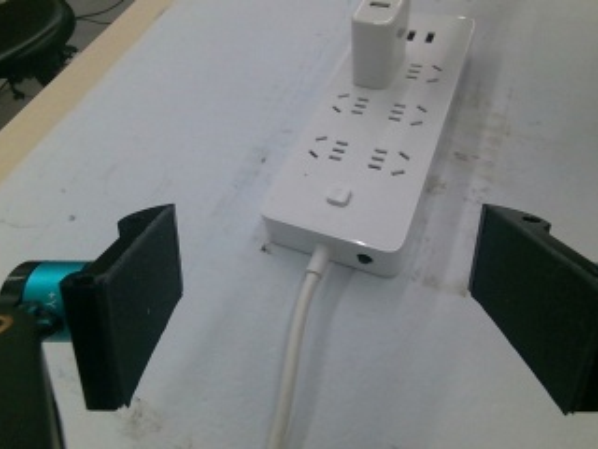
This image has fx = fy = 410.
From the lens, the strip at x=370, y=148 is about 25.2 centimeters away.
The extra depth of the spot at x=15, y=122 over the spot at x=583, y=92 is 11.2 centimeters.
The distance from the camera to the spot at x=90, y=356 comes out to 7.3 centimeters.
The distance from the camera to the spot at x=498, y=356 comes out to 20.4 centimeters.
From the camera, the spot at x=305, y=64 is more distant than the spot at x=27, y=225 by 5.3 centimeters.
